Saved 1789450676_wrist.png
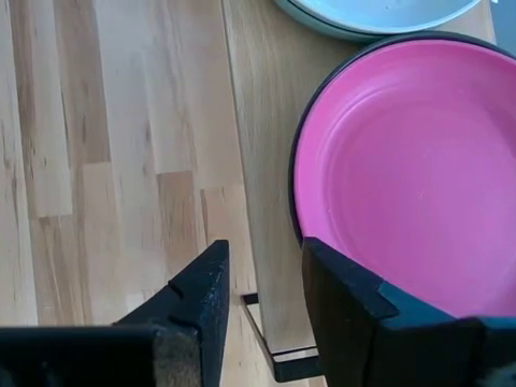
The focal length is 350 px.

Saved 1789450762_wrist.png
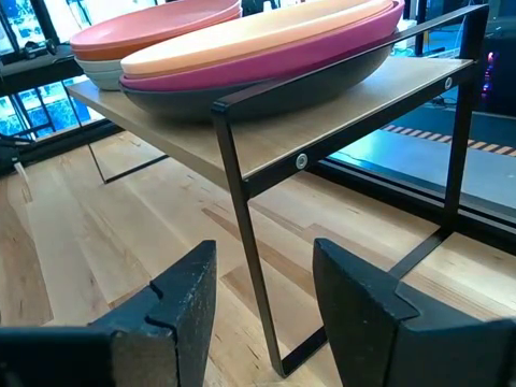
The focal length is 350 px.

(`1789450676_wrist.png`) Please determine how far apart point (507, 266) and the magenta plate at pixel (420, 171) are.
8.1 centimeters
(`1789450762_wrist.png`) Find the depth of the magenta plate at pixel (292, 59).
17.6 centimeters
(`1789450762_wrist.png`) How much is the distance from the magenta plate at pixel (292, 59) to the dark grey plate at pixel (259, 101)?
3.0 centimeters
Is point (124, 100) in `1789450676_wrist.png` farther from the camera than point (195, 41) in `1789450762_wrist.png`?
Yep
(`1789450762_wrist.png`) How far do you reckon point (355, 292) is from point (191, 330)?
3.6 centimeters
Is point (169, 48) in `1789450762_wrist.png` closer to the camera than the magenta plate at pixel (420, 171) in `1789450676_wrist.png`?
Nope
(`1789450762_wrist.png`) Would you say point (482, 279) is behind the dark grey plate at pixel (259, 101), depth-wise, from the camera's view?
Yep
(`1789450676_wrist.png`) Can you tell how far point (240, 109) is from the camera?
23.3 centimeters
